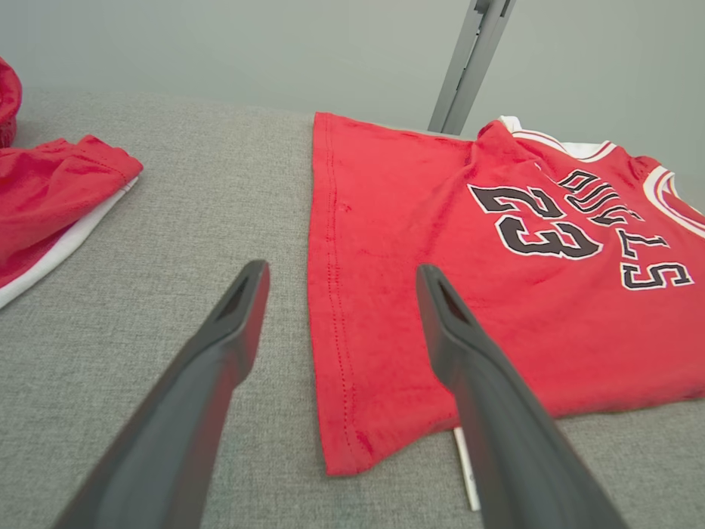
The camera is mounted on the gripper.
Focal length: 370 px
Of pixel column 562, row 48 and the garment @ column 527, row 297, the more remote from the camera is pixel column 562, row 48.
The camera sees pixel column 271, row 193 at a depth of 25.4 centimetres.
The distance between the lens and pixel column 357, row 274 is 21.1 centimetres.
The depth of pixel column 149, row 151 minus the depth of pixel column 584, row 363 comes out to 6.3 centimetres.
Pixel column 635, row 307 appears at a camera distance of 24.1 centimetres.
Going straight from pixel column 357, row 274 to pixel column 338, row 212 covers 5.5 centimetres.
